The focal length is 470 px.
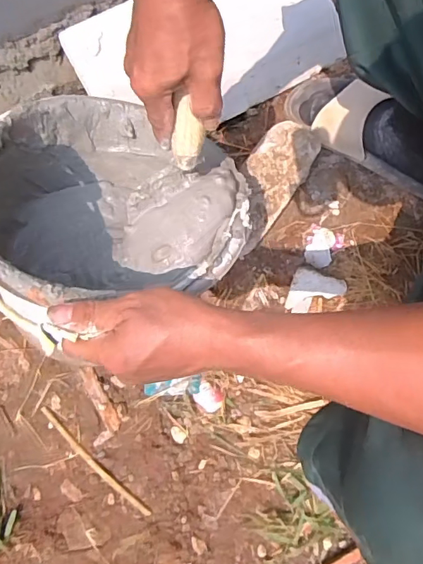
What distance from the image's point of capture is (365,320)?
0.29 metres

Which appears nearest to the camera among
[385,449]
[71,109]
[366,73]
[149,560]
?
[385,449]

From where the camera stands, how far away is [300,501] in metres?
0.59

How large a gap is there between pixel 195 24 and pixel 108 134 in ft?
0.88

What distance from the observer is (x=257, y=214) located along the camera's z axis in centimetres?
57.6

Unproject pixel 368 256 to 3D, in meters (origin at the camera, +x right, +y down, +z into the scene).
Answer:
(0.209, -0.037, 0.627)

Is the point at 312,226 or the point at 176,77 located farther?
the point at 312,226

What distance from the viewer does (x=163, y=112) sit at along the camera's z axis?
348mm

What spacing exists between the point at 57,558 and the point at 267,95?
26.19 inches

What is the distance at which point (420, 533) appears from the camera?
26.3cm

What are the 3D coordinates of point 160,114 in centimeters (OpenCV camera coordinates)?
(-3.9, -12.9, 34.9)

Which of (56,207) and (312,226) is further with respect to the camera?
(312,226)

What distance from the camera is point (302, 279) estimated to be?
0.62 meters

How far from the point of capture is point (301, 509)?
592 mm

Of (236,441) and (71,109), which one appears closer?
(71,109)

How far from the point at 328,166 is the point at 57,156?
0.36 metres

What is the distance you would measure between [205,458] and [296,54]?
0.57 m

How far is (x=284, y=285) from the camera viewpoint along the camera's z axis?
0.64 metres

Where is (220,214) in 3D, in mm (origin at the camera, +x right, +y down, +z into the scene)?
(8, -65, 436)

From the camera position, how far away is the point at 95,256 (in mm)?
491

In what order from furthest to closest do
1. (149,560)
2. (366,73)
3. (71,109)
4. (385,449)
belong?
(149,560) > (71,109) > (366,73) > (385,449)

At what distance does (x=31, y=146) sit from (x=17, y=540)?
0.46 metres

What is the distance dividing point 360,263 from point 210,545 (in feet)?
1.28
